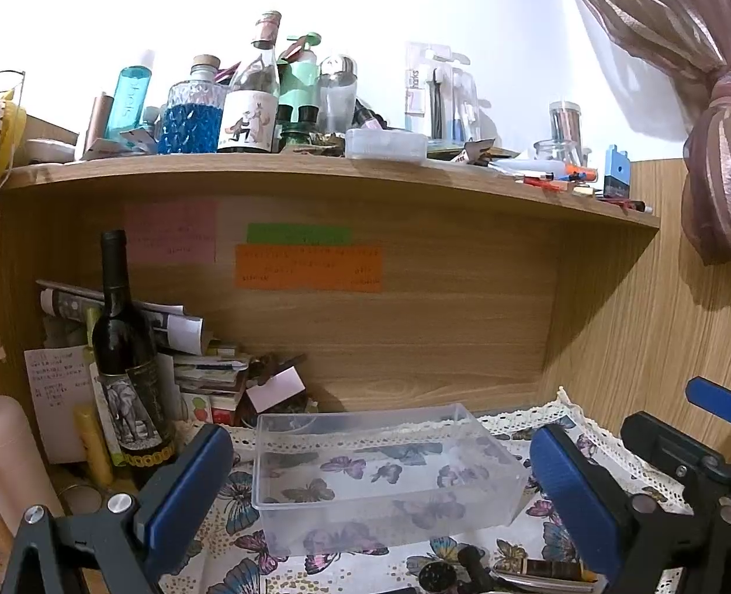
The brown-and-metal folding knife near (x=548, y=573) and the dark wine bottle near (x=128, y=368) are 0.45 m apart.
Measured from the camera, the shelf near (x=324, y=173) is 0.27 m away.
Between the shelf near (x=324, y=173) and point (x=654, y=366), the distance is 0.46 m.
